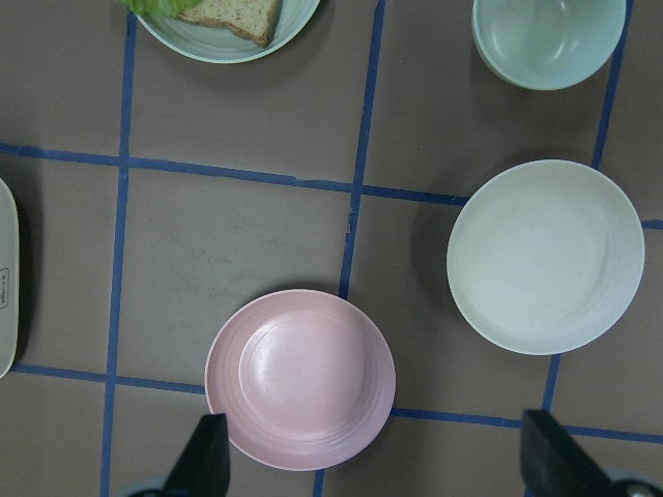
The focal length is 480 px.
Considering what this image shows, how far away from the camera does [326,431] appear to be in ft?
1.77

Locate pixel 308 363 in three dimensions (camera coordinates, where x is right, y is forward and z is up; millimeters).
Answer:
(-29, 531, -125)

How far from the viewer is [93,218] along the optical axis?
50.7 cm

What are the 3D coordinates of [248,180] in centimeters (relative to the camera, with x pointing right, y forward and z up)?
(-9.0, 50.2, 7.3)

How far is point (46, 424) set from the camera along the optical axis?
541 millimetres

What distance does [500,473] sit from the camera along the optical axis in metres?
0.55

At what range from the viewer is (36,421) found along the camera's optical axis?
21.27 inches

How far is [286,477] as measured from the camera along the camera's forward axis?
0.56 meters

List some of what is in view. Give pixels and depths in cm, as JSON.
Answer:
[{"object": "pink plate", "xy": [300, 377], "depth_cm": 53.3}]

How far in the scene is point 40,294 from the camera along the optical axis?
20.41 inches

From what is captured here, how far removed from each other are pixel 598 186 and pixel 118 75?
19.52 inches

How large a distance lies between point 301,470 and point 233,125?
0.38m

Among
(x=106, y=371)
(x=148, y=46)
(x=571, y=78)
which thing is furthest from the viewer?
(x=106, y=371)

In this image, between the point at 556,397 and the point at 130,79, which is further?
the point at 556,397

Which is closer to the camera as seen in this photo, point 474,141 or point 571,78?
point 571,78

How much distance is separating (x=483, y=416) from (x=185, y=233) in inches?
15.22

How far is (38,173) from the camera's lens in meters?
0.50

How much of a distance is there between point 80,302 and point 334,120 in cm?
33.5
